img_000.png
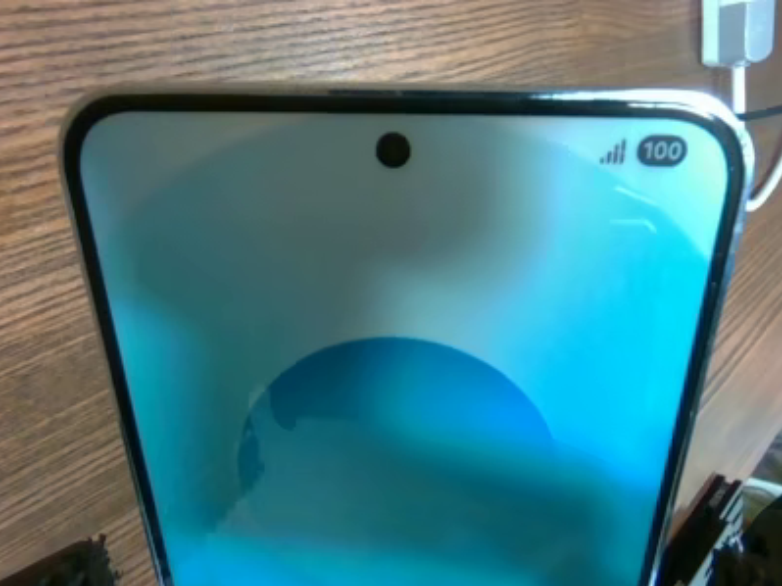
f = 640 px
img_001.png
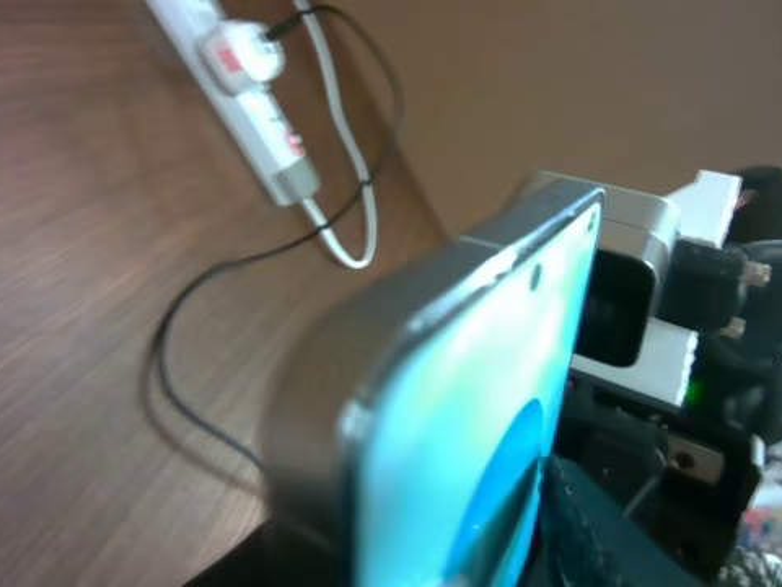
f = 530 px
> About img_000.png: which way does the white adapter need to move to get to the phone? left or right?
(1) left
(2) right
(1)
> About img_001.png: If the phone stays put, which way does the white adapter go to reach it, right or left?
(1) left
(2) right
(2)
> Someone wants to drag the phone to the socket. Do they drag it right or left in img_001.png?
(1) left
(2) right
(1)
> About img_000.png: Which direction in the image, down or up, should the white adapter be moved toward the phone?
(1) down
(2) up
(1)
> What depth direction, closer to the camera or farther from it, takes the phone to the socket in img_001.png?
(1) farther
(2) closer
(1)
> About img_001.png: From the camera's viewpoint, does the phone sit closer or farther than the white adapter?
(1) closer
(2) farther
(1)
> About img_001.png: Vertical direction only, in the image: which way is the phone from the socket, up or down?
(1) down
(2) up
(1)
